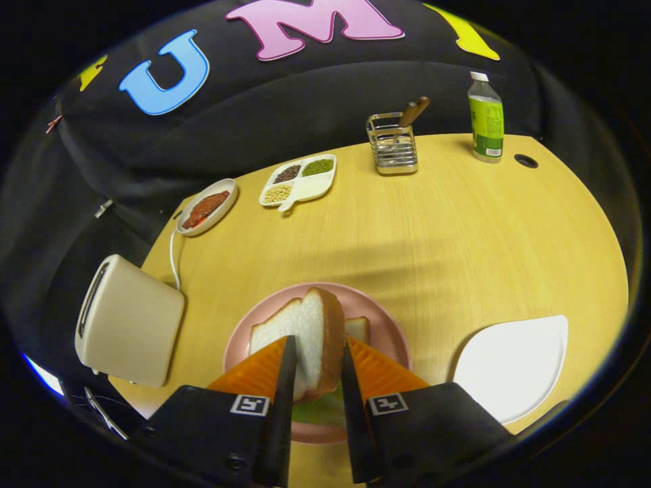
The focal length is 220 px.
I want to know how far the pink plate at pixel (385, 325) is from the camera. Report lengths in centimeters. Return JSON. Answer: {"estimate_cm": 19.0}
I want to know how far the wooden table at pixel (456, 237) is from the camera. Report lengths in centimeters. Return JSON. Answer: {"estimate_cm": 25.0}
I want to know how far the spot at (336, 109) is from the camera. Report lengths in centimeters. Return JSON. Answer: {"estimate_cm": 46.7}
I want to know how far the spot at (487, 289) is from the camera. Report lengths in centimeters. Return JSON. Answer: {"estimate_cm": 19.2}
I want to know how far the spot at (441, 319) is from the camera. Report lengths in centimeters. Return JSON. Answer: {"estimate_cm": 19.4}
